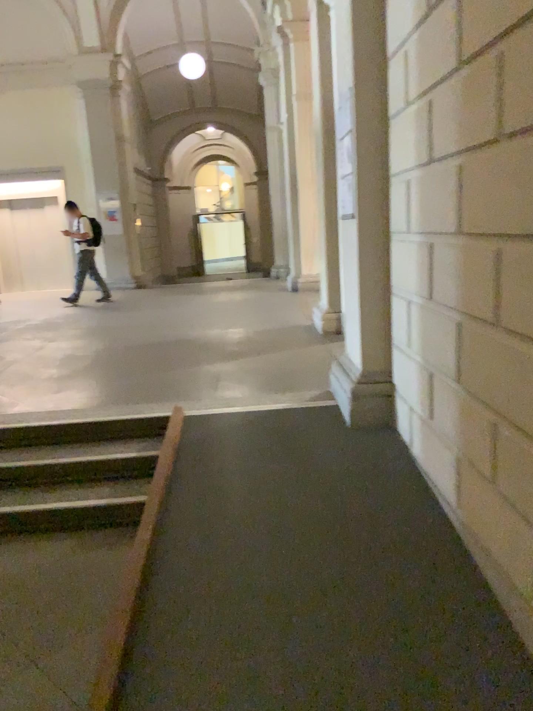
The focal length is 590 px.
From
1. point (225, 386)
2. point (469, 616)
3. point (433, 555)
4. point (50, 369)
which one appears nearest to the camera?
point (469, 616)

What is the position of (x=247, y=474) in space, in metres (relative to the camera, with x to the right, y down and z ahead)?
(-0.09, 0.64, 2.96)

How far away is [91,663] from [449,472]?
1.56 meters

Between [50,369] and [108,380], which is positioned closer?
[108,380]

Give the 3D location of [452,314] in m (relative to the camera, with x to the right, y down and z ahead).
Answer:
(0.71, -0.13, 2.26)

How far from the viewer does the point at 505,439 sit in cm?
185

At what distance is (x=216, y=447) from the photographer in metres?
3.28

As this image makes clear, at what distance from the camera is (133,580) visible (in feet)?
7.08

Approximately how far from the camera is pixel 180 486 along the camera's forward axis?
288 cm

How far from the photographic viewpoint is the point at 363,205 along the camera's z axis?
3.25m

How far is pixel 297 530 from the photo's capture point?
2482 mm

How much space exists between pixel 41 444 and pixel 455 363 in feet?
8.49

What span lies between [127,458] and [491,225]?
254cm

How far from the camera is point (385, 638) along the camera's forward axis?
1.88 meters

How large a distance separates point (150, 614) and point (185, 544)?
1.28 feet

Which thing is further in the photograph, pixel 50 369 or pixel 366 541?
pixel 50 369

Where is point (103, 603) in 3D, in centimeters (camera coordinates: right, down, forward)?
(-69, 109, 252)

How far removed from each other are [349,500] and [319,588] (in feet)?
2.00

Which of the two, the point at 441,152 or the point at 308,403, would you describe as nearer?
the point at 441,152

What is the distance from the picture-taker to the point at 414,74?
2.54 metres

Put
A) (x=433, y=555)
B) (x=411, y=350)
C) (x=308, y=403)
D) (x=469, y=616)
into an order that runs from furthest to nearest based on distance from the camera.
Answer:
1. (x=308, y=403)
2. (x=411, y=350)
3. (x=433, y=555)
4. (x=469, y=616)

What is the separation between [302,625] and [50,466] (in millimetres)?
2113

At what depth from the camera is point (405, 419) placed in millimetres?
3125
